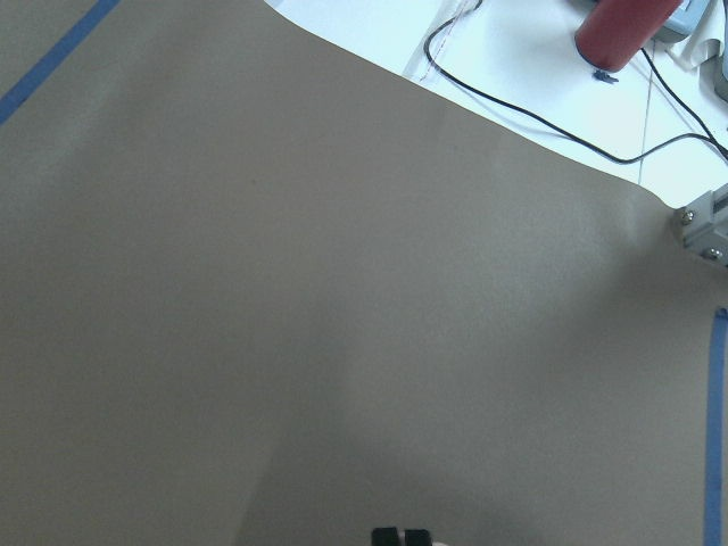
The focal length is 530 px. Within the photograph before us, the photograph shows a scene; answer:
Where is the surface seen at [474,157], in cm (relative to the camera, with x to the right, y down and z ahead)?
(6.7, -7.2, 32.1)

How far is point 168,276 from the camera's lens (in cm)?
24.2

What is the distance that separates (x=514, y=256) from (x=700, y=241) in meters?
0.123

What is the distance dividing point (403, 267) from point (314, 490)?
0.117 metres

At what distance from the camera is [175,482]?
209mm

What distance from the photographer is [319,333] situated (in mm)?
250

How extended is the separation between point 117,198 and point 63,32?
10.8 cm

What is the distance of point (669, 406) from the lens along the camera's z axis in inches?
11.14

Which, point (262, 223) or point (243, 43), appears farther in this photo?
point (243, 43)

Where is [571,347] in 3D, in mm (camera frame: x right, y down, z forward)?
(111, 38, 283)

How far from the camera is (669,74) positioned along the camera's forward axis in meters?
0.589

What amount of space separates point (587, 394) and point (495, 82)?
34.1cm

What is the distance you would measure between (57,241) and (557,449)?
0.252 metres

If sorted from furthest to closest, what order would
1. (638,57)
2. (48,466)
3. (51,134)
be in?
(638,57), (51,134), (48,466)

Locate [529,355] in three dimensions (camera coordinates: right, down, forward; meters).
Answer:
(0.085, 0.041, 0.274)

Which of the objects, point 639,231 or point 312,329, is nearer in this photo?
point 312,329

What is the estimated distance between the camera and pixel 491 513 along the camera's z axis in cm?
23.5

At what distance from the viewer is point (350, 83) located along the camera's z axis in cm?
32.0

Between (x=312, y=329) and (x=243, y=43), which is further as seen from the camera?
(x=243, y=43)

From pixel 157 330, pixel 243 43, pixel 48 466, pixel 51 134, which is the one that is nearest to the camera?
pixel 48 466

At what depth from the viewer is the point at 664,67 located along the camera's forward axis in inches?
23.30

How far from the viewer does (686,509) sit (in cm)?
26.1

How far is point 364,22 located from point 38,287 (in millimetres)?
388
